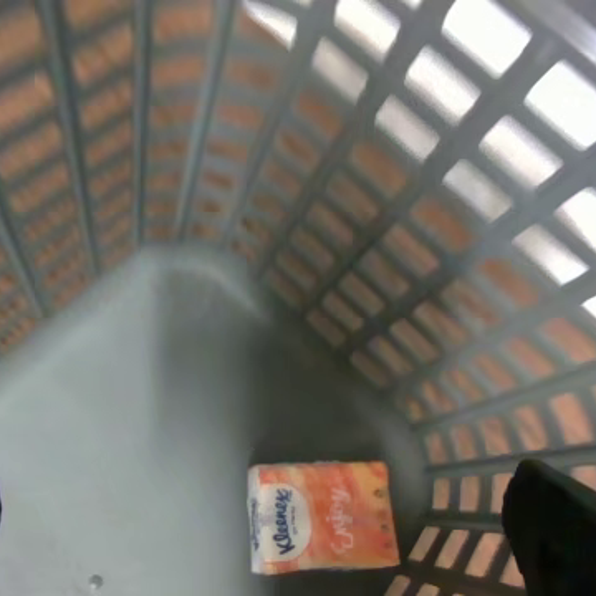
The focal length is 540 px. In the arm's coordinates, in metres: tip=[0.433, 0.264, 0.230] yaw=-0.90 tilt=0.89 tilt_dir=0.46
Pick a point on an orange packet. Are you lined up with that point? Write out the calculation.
Orange packet: at (318, 504)
Where the gripper would land if lowered vertically: (145, 515)
Gap right in the picture ≈ 0.085 m
Gap up in the picture ≈ 0.005 m
Picture right, in the arm's axes = (cos(yaw), sin(yaw)) = (cos(-0.90), sin(-0.90)) = (0.622, -0.783)
Picture up, in the arm's axes = (-sin(yaw), cos(yaw)) = (0.783, 0.622)
Move = gap right * picture right + gap up * picture up = 0.085 * (0.622, -0.783) + 0.005 * (0.783, 0.622) = (0.057, -0.063) m
Goal = tip + move = (0.433, 0.264) + (0.057, -0.063) = (0.490, 0.201) m
Distance to move = sqrt(0.057^2 + (-0.063)^2) = 0.085 m
Lined up (within 0.02 m)? 0.085 >= 0.02, so no
